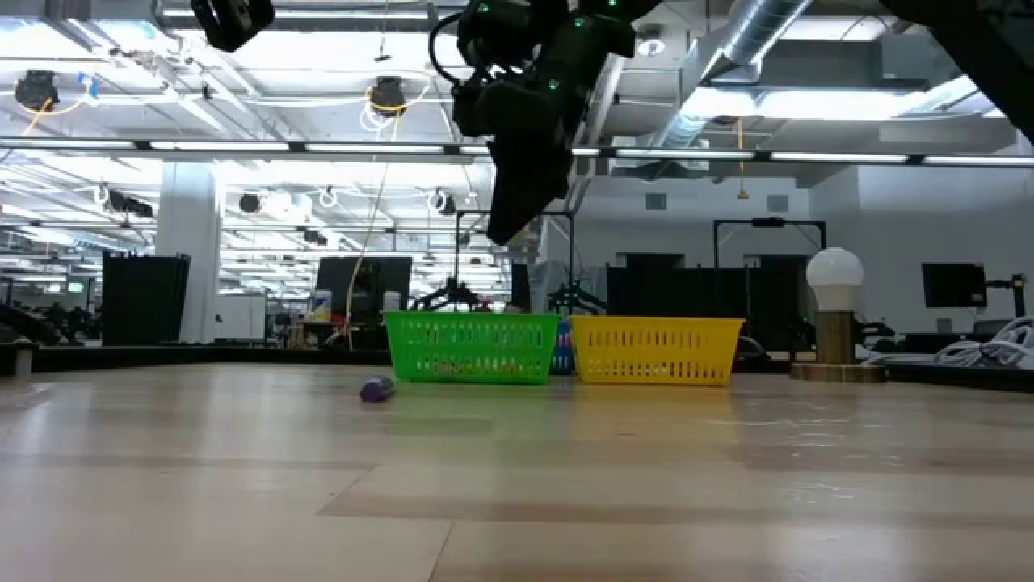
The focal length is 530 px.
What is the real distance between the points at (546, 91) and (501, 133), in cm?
6.8
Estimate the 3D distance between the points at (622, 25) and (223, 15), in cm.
31.0
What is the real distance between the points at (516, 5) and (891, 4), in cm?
31.8
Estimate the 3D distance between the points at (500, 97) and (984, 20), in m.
0.365
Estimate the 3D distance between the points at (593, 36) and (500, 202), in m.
0.161
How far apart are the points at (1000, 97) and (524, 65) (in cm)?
38.5
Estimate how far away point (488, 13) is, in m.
0.459
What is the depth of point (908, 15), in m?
0.440
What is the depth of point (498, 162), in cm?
43.4
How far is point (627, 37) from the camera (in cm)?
44.9
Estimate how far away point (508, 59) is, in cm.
47.4
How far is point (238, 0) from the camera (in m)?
0.375
